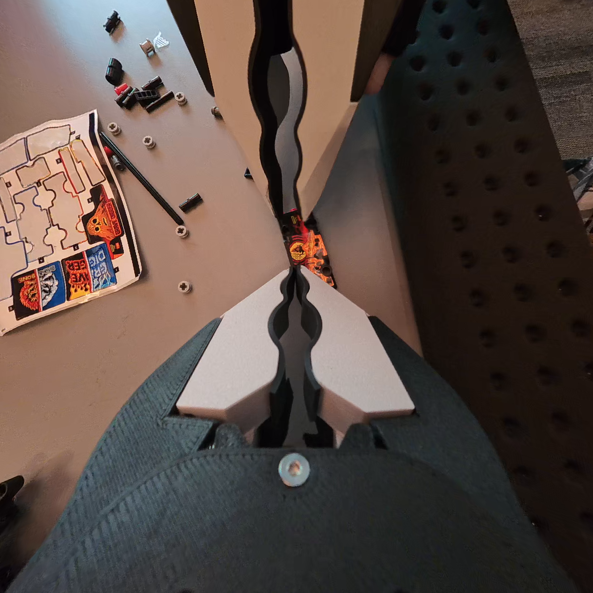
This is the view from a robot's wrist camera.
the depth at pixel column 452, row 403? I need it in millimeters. 65 mm.
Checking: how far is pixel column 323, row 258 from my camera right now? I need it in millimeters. 155 mm.
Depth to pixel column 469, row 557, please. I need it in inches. 1.5 in.
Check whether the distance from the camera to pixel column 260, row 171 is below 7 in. Yes.
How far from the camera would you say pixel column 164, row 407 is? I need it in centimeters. 6.4 cm.
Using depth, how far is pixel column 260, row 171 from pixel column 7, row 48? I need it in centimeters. 26.6 cm.
